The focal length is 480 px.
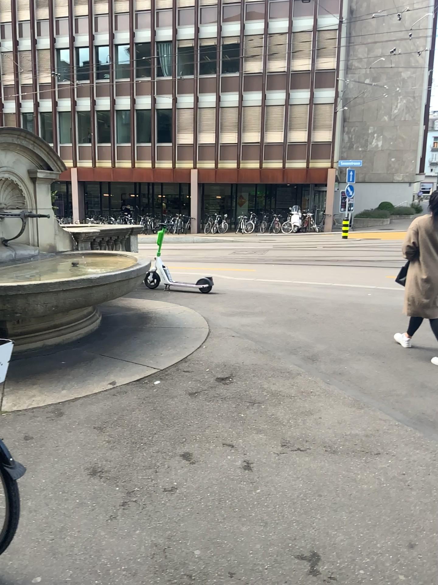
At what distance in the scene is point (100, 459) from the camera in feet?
9.18

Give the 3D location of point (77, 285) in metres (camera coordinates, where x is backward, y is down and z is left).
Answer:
(-4.44, 0.00, 1.29)

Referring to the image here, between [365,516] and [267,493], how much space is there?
1.58 ft

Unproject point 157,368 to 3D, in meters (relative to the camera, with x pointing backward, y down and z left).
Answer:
(-4.28, 0.72, 0.54)

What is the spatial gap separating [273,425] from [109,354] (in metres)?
2.00

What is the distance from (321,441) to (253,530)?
38.2 inches

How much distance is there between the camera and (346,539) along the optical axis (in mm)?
2146

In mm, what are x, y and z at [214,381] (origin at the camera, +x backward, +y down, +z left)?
(-4004, 789, 30)

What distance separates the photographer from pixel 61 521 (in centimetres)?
226

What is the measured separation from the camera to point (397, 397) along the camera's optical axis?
3693 millimetres

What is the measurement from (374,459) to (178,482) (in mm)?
1144

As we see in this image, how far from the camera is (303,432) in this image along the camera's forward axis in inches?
124

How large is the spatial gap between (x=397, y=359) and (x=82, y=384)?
289 cm

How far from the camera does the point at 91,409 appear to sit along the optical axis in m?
3.45

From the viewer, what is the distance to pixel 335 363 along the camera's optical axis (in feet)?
14.7

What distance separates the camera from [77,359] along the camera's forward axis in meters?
4.50

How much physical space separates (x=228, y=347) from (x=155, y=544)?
286 centimetres

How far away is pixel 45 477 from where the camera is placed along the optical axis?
2615 millimetres
